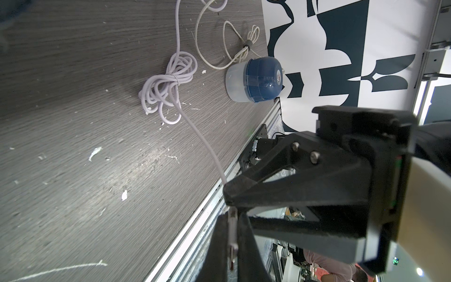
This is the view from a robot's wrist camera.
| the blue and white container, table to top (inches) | 4 |
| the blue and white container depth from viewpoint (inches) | 13 |
